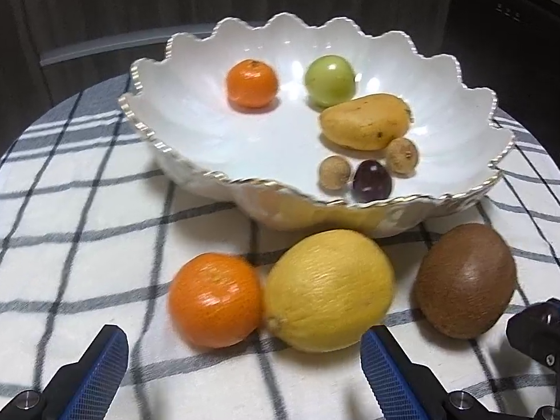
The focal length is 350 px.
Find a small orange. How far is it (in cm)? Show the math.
Location: (214, 292)
Edges: (214, 253), (214, 347)
Size in pixels = 347 − 253 = 94 px
Physical size ≈ 4.4 cm
Distance = focal length × physical size / size in pixels = 350 × 4.4 / 94 = 16.4 cm
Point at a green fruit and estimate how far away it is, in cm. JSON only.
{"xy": [329, 75], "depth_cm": 27.2}
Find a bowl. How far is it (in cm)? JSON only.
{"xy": [256, 160], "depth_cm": 25.6}
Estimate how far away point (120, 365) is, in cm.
10.9
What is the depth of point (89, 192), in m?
0.246
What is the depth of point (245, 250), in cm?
20.9
